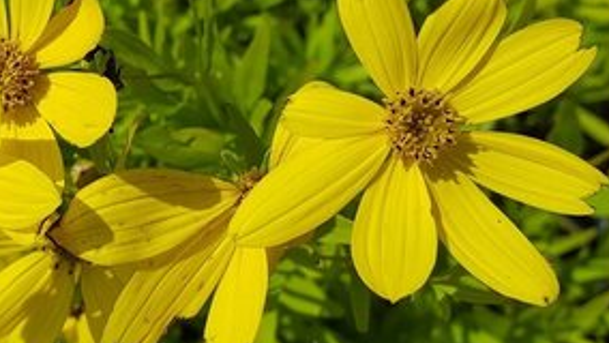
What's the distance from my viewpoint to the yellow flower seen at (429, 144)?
I'd estimate 20.9 centimetres.
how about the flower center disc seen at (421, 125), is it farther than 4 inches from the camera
Yes
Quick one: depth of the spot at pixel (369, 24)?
The spot at pixel (369, 24) sits about 20.4 centimetres away.
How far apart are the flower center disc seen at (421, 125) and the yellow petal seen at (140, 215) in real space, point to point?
Best guess: 3.9 centimetres.
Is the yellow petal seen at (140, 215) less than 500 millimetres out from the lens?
Yes
